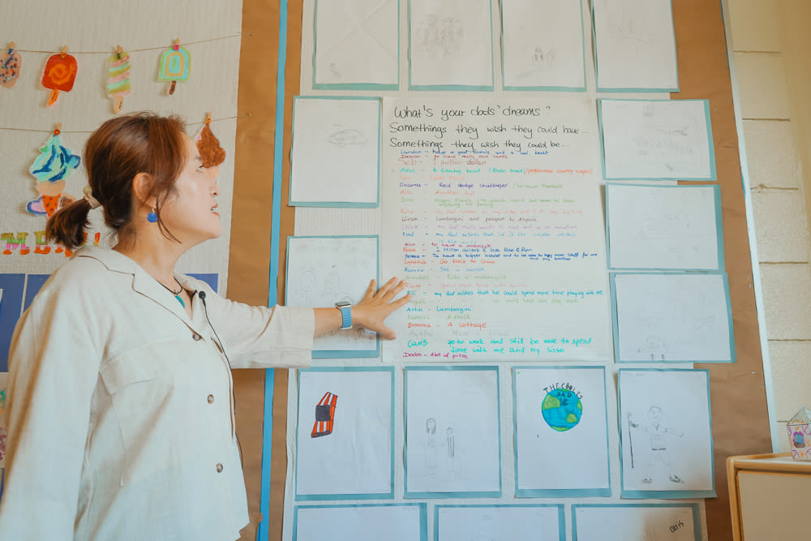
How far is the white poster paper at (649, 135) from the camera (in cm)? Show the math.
Edges: (600, 140), (713, 140)
Physical size ≈ 35.3 cm
Apparent size = 713 − 600 = 113 px
Focal length ≈ 500 px
Depth = focal length × physical size ÷ apparent size = 500 × 35.3 ÷ 113 = 156.2 cm
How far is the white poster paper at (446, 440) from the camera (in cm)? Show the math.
Edges: (452, 366), (452, 497)
Physical size ≈ 37.9 cm
Apparent size = 497 − 366 = 131 px
Depth = focal length × physical size ÷ apparent size = 500 × 37.9 ÷ 131 = 144.7 cm
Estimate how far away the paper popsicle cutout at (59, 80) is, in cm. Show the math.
Edges: (65, 46), (48, 106)
Physical size ≈ 19.6 cm
Apparent size = √((65 − 48)² + (106 − 46)²) = 62 px
Depth = focal length × physical size ÷ apparent size = 500 × 19.6 ÷ 62 = 158.1 cm
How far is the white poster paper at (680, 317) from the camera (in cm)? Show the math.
Edges: (612, 317), (732, 317)
Physical size ≈ 36.0 cm
Apparent size = 732 − 612 = 120 px
Depth = focal length × physical size ÷ apparent size = 500 × 36.0 ÷ 120 = 150.0 cm
